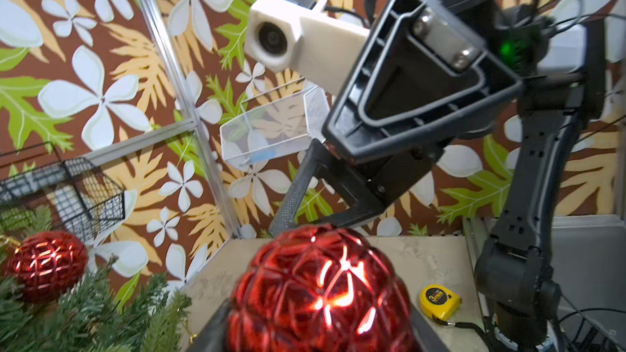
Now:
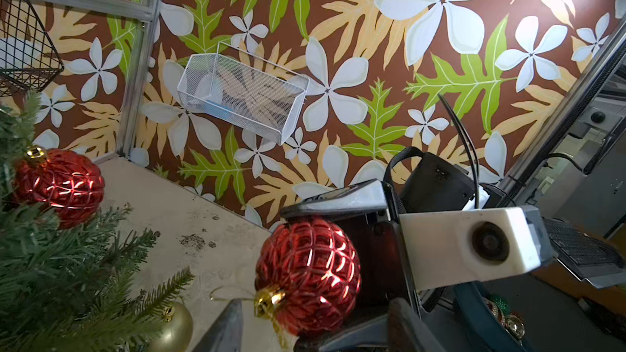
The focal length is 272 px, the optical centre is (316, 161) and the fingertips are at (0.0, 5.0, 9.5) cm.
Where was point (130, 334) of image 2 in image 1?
out of view
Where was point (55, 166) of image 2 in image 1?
[25, 246]
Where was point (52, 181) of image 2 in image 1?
[22, 253]
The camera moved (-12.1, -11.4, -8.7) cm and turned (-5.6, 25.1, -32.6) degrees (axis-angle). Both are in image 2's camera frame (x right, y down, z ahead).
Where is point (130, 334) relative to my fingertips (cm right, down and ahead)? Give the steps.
Same point in image 1: out of view, so can't triangulate
Depth ≈ 18.4 cm
Right of the camera ≈ -12.6 cm
Down from the camera ≈ 11.0 cm
From the fingertips = (right, down, depth) - fingertips = (-12.6, 11.0, 18.4) - (0.0, 5.0, 9.5) = (-12.6, 6.0, 8.9) cm
Would the fingertips close on that exact spot? no
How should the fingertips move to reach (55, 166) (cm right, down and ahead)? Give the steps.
Same point in image 1: (25, 246)
Lens distortion: small
Corrected for the turn = (25, 246) rotated by (5.6, -25.1, 32.6) degrees = (-524, -138)
Parallax in x = -524 - 55 = -579 px
Pixels from centre = -524 - 316 = -840 px
Depth = (focal length * move right - pixels from centre * move ahead) / parallax = (272 * (-12.1) - (-840) * (-8.7)) / (-579) = (-3291.2 - 7308) / (-579) = -10599.2 / (-579) = 18.3 cm
Right of the camera = (x - centre x) * depth / focal length = (55 - 316) * 18.3 / 272 = -17.6 cm
Down from the camera = (y - centre y) * depth / focal length = (166 - 161) * 18.3 / 272 = 0.3 cm
From the fingertips = (right, down, depth) - fingertips = (-17.6, 0.3, 18.3) - (0.0, 5.0, 9.5) = (-17.6, -4.7, 8.8) cm
Would the fingertips close on that exact spot? no
